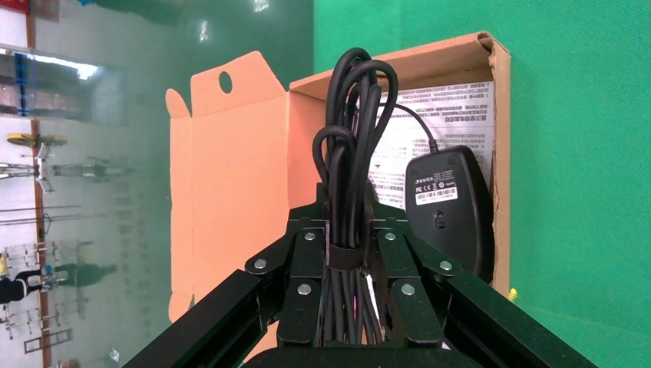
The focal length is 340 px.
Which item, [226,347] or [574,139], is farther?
[574,139]

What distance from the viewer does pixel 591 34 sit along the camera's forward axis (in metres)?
0.203

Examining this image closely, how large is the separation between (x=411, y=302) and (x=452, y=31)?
0.780 feet

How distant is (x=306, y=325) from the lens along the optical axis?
0.083 m

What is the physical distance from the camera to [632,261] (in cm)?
19.8

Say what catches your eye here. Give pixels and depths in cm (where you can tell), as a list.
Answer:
- white printed sheet (454, 115): 24.3 cm
- data cable (351, 131)
- black mouse (449, 206): 22.0 cm

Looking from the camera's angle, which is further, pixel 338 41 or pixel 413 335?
pixel 338 41

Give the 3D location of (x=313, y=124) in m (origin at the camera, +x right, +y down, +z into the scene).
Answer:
(-0.012, -0.058, 0.304)

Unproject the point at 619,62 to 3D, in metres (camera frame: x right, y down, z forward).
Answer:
(0.173, -0.074, 0.195)

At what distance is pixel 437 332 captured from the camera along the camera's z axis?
8.0 cm

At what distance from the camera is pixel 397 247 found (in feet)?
0.383

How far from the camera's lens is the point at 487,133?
9.04 inches

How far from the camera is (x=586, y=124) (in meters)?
0.207

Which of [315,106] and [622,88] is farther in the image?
[315,106]

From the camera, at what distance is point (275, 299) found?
0.110 m

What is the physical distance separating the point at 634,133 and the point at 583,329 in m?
0.127

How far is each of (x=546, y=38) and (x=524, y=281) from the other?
166 millimetres

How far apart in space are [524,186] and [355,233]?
151 millimetres
